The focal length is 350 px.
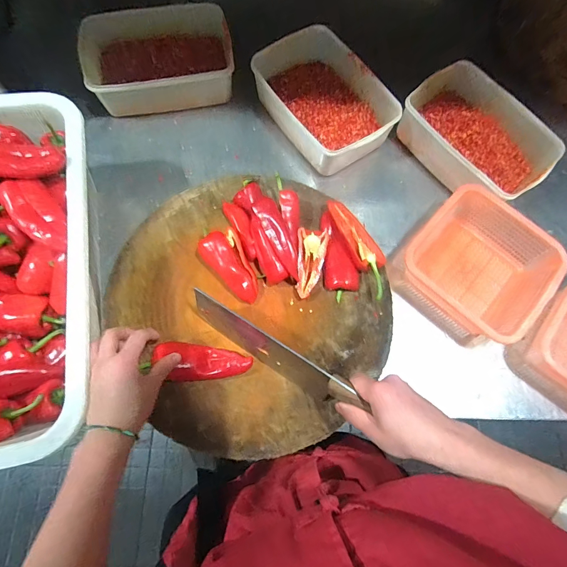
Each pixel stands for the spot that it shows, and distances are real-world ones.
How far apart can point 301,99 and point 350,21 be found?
512 millimetres

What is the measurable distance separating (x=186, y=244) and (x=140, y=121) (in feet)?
1.080

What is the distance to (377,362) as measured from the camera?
1.628 feet

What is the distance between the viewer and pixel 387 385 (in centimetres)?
36.7

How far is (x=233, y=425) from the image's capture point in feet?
1.540

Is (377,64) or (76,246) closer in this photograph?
(76,246)

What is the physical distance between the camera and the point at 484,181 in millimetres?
594

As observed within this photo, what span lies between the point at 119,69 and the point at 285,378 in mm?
670

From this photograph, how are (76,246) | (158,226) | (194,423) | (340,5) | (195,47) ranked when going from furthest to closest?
(340,5), (195,47), (158,226), (194,423), (76,246)

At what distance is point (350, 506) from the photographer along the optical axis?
29.8 cm

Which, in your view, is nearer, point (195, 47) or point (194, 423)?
point (194, 423)

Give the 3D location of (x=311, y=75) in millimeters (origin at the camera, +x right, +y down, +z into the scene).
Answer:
(57, -416, 699)

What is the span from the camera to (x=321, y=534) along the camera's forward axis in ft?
0.885

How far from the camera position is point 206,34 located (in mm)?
690

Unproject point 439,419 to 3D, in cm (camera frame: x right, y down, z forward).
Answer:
(15.5, 13.5, 34.8)

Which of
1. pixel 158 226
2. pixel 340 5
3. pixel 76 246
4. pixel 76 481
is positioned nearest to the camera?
pixel 76 481

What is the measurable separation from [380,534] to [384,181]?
58.4cm

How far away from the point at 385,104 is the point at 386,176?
5.02 inches

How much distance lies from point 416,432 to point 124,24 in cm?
83.2

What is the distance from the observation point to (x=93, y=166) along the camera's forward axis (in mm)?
643

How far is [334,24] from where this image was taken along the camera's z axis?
100.1 cm

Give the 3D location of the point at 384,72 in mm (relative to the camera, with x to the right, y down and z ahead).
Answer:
(301, -628, 1043)
